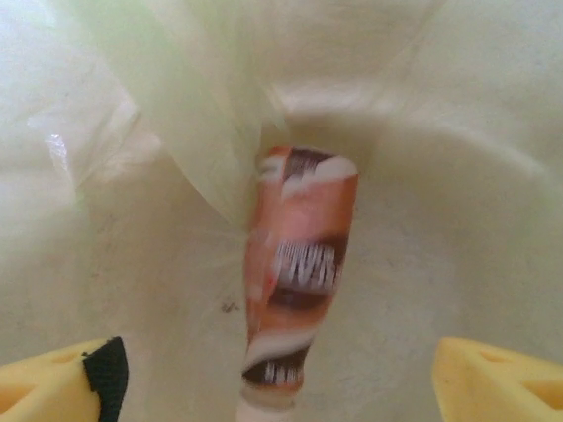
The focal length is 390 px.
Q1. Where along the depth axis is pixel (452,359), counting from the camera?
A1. 85 mm

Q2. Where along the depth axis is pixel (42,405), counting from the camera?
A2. 62 mm

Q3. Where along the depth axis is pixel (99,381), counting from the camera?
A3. 80 mm

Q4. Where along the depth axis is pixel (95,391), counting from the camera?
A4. 79 mm

